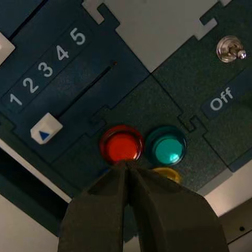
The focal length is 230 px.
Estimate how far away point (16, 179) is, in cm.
18.4
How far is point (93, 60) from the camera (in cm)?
15.1
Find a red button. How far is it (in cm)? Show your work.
Location: (121, 145)
Edge pixels: (99, 148), (142, 138)
Apparent size = sqrt((142 - 99)^2 + (148 - 138)^2) = 44 px
Real size: about 3.2 cm
Depth = focal length * real size / apparent size = 230 * 3.2 / 44 = 16.7 cm
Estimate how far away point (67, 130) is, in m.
0.17
